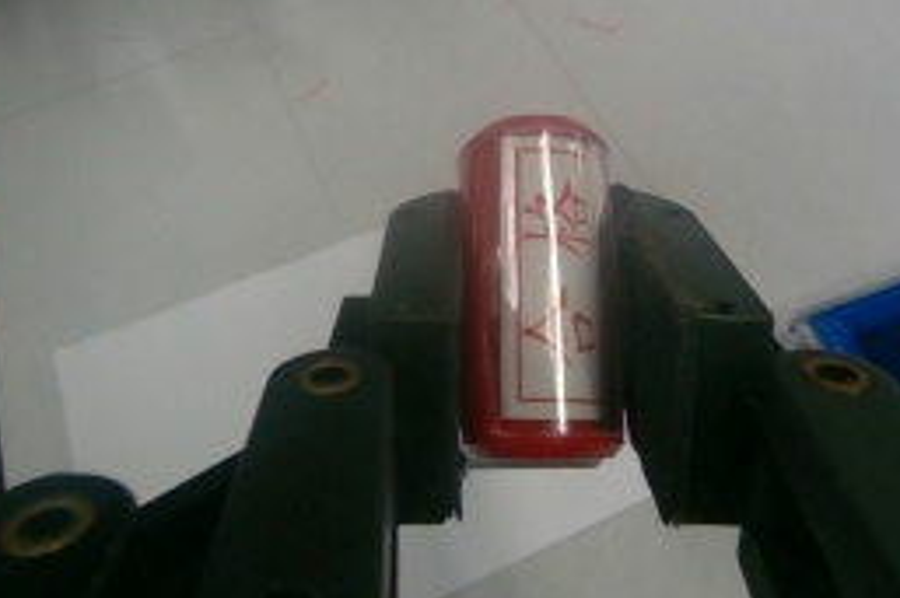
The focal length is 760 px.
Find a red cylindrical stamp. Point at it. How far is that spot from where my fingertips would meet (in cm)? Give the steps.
Where the fingertips would meet: at (528, 256), depth ≈ 11.2 cm
Red cylindrical stamp: at (544, 414), depth ≈ 8.5 cm
Ahead = object depth - fingertip depth = 8.5 - 11.2 = -2.7 cm
Right of the fingertips ≈ 0.0 cm
Down from the fingertips ≈ 1.6 cm
Distance = √(ahead² + right² + down²) = √((-2.7)² + 0.0² + 1.6²) = 3.1 cm
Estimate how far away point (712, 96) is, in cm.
25.4
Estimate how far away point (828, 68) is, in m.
0.258
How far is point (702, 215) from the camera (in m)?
0.230
